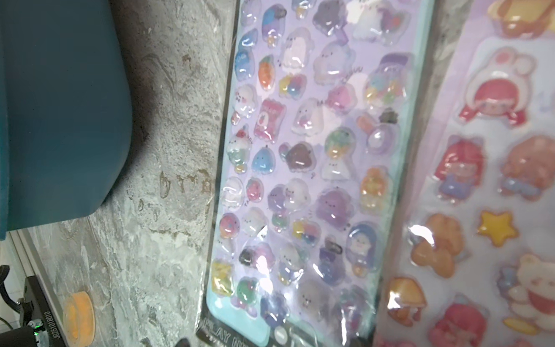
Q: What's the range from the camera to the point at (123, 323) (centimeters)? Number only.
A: 22.0
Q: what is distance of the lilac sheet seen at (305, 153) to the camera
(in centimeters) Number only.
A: 12.1
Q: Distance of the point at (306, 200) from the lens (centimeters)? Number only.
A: 12.0
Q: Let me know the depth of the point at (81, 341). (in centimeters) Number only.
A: 27.2
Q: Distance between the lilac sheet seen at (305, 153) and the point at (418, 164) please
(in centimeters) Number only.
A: 4.4
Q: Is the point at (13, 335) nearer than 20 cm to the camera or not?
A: Nope
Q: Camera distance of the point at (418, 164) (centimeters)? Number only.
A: 9.4
